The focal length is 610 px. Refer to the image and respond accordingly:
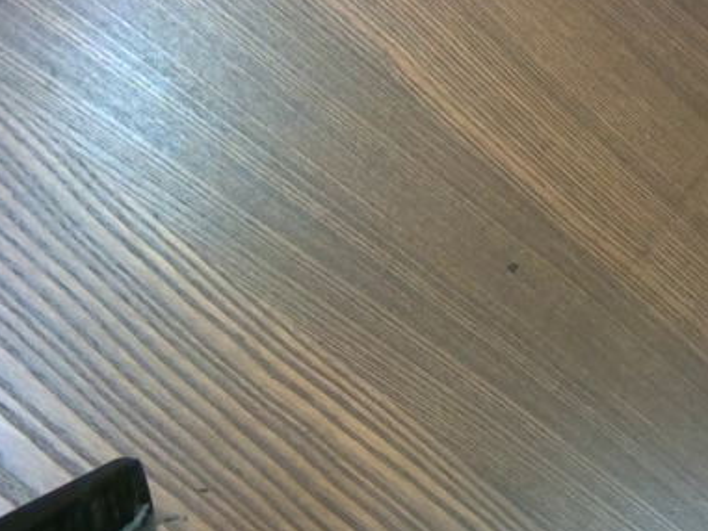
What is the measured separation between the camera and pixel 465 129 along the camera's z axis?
0.29 meters

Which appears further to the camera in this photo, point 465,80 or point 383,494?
point 465,80

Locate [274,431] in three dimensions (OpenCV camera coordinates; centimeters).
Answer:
(-3.4, 7.3, 27.1)

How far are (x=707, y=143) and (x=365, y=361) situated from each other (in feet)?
0.71

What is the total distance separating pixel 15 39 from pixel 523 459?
0.947ft

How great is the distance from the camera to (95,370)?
10.52 inches

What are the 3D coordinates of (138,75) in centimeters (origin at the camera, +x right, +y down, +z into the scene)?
(-9.1, -8.2, 27.9)

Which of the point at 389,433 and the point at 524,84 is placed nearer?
the point at 389,433

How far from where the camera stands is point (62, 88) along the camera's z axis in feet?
0.91

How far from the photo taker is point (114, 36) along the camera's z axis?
0.28m

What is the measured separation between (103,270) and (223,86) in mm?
95

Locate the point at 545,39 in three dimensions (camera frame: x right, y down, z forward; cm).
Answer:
(9.7, -11.5, 29.8)

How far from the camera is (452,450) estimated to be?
0.28 metres

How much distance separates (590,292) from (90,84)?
0.25m

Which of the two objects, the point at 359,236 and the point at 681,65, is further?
the point at 681,65

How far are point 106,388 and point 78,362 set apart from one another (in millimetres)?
15

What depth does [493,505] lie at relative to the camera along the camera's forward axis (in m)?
0.28

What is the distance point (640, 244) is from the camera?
0.29 meters

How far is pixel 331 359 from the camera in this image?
275 millimetres

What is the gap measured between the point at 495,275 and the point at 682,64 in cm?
15.9

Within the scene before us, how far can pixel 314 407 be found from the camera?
273 millimetres
